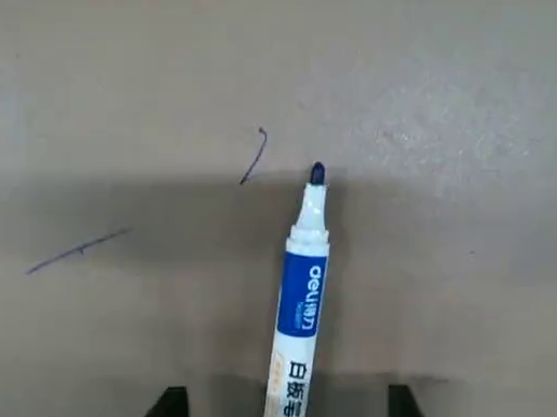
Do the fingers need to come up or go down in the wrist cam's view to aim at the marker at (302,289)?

up

